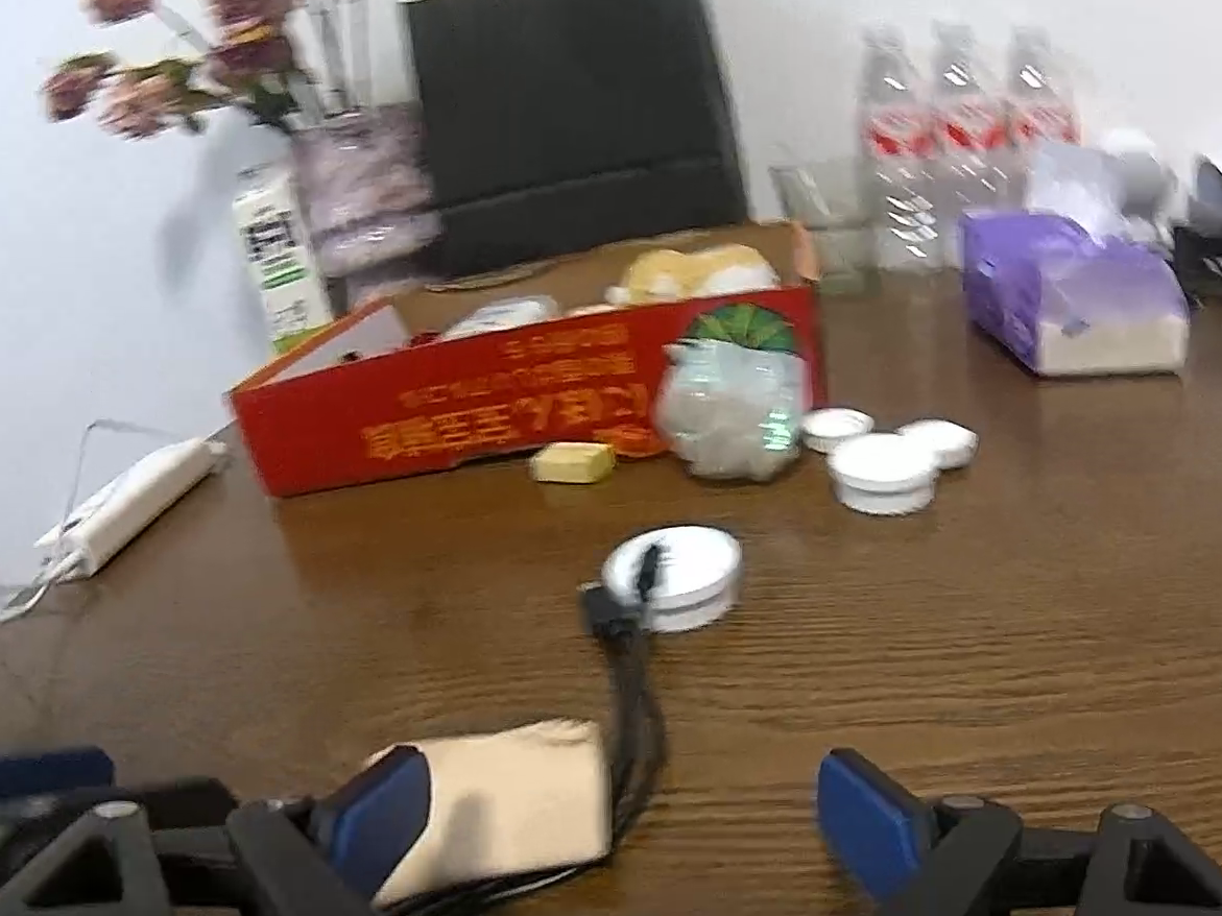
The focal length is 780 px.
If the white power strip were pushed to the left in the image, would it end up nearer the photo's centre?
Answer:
no
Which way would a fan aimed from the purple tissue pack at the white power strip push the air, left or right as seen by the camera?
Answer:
left
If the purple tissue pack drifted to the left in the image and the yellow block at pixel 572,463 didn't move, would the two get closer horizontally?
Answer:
yes
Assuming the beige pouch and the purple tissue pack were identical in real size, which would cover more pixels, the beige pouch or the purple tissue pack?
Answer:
the beige pouch
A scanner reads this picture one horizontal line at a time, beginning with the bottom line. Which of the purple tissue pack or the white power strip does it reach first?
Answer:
the white power strip
